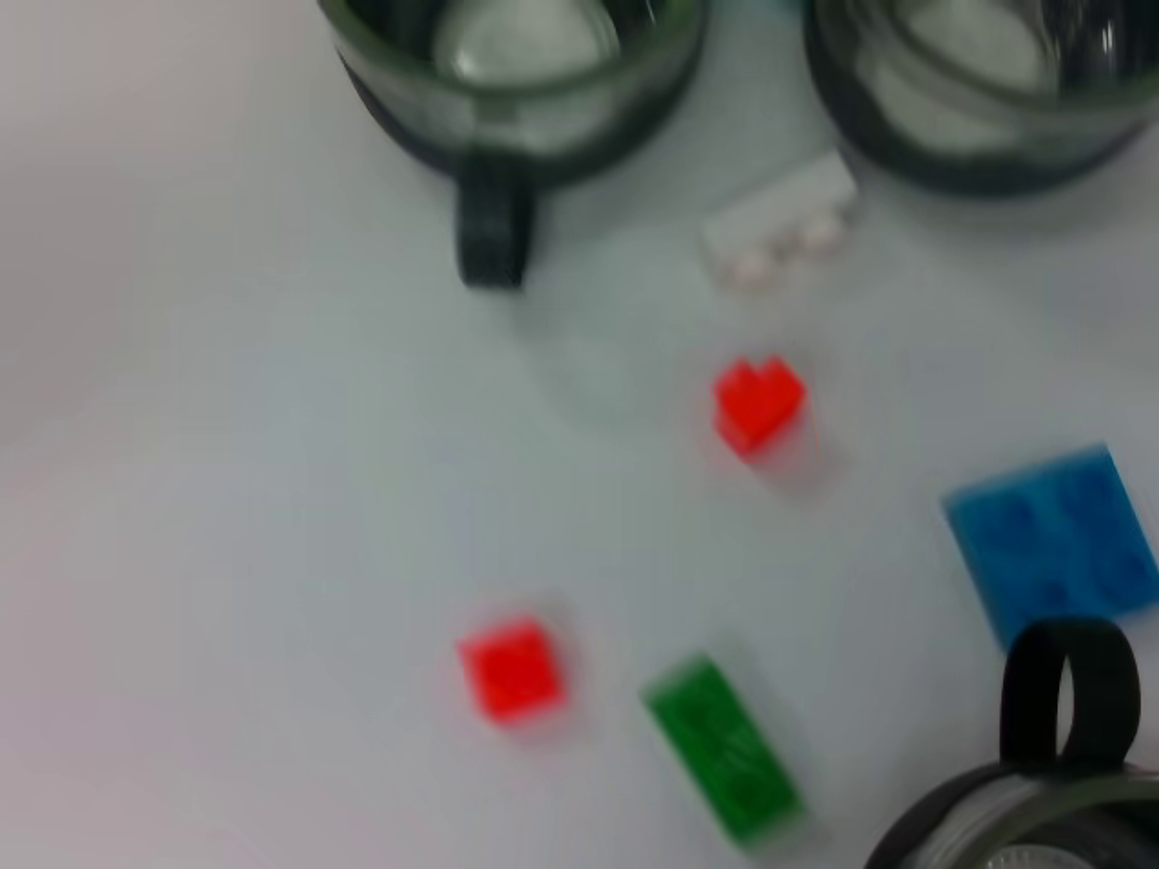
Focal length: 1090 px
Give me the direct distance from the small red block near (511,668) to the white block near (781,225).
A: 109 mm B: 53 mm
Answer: A
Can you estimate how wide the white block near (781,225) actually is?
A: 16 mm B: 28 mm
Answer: A
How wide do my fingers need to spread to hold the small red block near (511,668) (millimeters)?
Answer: 19 mm
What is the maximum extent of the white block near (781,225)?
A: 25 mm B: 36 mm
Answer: B
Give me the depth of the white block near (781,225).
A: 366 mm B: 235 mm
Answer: B
